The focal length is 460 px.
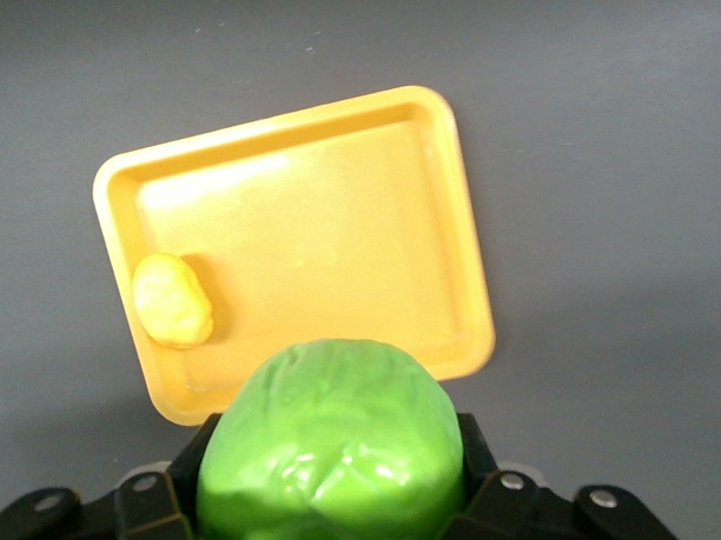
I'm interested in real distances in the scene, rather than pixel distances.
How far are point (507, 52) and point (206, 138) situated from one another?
0.277 metres

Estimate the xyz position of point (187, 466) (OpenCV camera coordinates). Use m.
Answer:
(-0.046, 0.053, 0.121)

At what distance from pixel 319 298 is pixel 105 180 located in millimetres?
217

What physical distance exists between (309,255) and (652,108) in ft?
1.114

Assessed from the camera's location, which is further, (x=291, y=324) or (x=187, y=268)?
(x=291, y=324)

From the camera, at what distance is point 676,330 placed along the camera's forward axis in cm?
43.3

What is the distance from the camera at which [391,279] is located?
43.2cm

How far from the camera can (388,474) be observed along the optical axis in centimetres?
10.7

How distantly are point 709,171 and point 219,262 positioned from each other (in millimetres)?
463

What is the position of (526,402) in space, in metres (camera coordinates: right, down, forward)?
(0.164, 0.132, 0.447)

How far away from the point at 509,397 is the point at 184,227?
35.5 centimetres

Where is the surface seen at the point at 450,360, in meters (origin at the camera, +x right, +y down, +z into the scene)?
(0.083, 0.083, 0.416)

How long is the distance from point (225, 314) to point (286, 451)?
0.349m

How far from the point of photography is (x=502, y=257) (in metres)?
0.429

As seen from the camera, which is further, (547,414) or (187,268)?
(547,414)

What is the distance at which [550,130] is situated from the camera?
0.413 meters

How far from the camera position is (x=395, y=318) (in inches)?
17.17

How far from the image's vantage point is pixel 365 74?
16.21 inches

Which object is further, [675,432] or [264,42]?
[675,432]

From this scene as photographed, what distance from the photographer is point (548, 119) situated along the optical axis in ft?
1.353

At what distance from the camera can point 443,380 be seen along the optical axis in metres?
0.447
